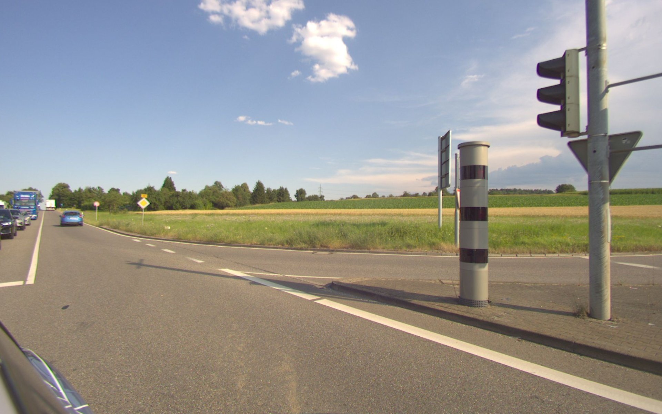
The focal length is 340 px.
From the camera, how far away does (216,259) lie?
10897mm

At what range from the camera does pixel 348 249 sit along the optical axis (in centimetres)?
1289

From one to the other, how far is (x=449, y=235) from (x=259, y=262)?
9112 mm

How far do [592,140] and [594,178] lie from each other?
2.03 feet

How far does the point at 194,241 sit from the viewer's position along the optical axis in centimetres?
1650

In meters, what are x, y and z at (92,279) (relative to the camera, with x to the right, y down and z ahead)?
(-5.10, 1.57, 7.53)

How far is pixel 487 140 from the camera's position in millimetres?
5004

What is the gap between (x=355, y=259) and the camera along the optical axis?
11.0 metres

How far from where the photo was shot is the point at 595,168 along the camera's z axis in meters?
4.76

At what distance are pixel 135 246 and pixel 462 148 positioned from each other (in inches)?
575

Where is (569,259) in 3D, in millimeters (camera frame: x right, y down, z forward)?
(7651, 1639, 10799)

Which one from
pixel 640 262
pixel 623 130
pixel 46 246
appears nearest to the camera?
pixel 623 130

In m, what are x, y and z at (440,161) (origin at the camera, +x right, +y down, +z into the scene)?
(5.86, -2.20, 17.67)

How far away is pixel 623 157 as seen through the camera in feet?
14.7

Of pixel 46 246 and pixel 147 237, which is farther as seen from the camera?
pixel 147 237

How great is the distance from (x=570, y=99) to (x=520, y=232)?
10.8 m

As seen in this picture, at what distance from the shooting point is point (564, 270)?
8713mm

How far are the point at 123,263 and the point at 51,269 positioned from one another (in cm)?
166

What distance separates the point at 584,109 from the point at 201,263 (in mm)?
9444

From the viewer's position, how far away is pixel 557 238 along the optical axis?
12970 mm

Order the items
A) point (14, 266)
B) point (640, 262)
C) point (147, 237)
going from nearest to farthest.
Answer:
point (14, 266) < point (640, 262) < point (147, 237)

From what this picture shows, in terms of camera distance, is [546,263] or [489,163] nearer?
[489,163]

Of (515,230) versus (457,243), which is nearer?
(457,243)
